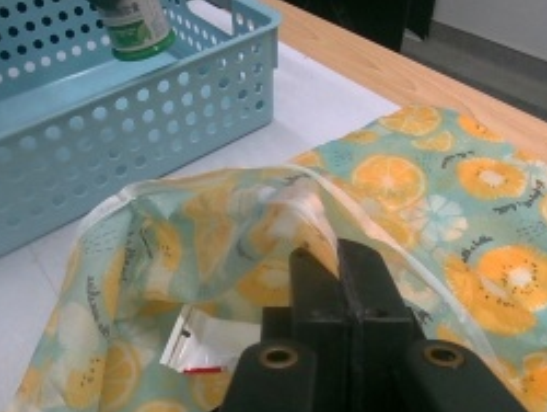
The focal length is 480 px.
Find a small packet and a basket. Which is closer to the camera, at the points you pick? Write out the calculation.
Small packet: at (195, 342), depth ≈ 21.5 cm
Basket: at (44, 143), depth ≈ 27.6 cm
Depths: 21.5 < 27.6
Closer to the camera: small packet
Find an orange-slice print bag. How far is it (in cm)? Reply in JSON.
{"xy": [502, 211], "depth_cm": 30.0}
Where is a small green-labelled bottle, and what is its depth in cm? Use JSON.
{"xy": [136, 20], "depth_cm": 24.0}
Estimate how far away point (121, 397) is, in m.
0.234
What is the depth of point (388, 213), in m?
0.311
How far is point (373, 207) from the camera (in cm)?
31.4
